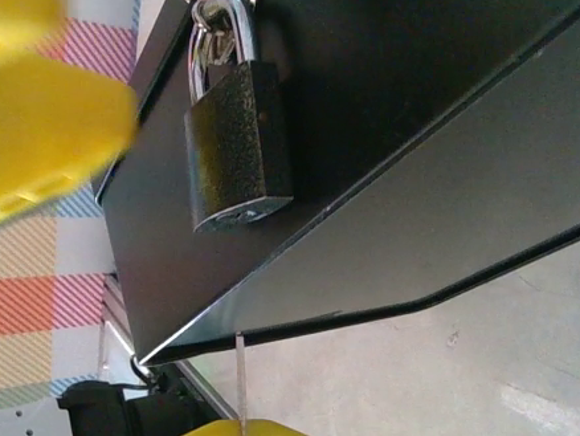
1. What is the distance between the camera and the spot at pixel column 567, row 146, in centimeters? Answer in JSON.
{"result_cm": 11.3}
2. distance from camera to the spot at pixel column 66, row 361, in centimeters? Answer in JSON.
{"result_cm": 76.3}
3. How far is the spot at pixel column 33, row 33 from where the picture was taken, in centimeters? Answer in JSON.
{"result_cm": 6.5}
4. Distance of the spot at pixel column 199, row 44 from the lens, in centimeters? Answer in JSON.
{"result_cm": 12.5}
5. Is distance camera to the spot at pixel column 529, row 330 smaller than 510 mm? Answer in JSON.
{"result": true}
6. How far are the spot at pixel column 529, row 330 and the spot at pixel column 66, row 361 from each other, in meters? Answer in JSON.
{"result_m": 0.705}
